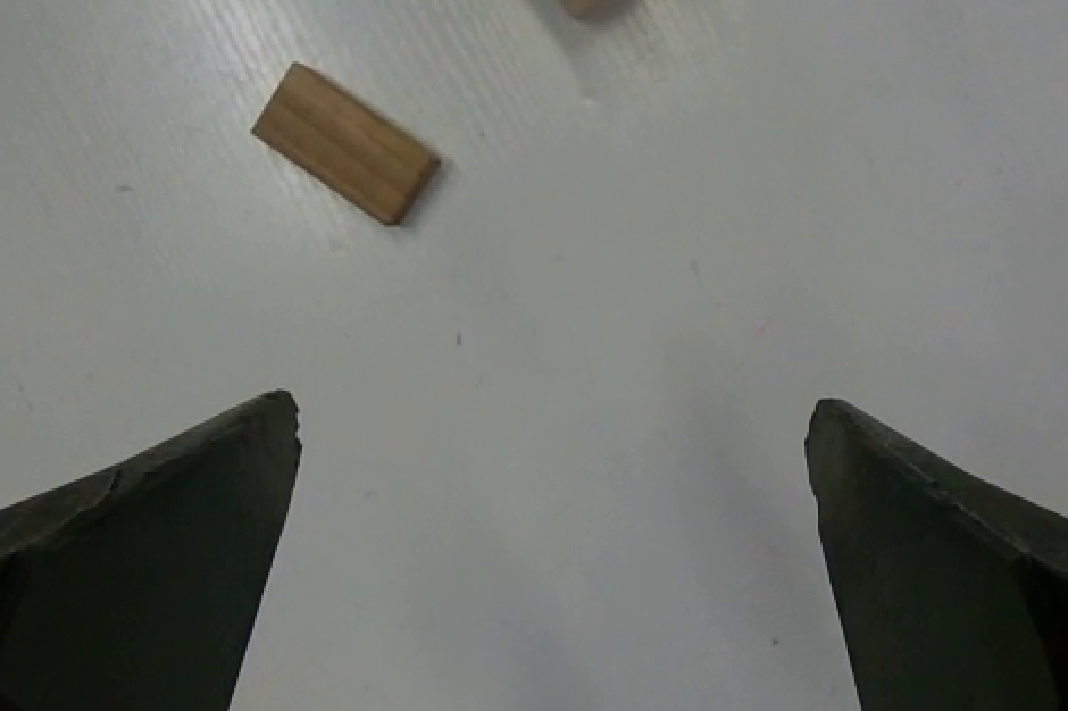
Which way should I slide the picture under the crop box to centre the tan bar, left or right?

right

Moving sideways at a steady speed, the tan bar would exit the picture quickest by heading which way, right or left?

left

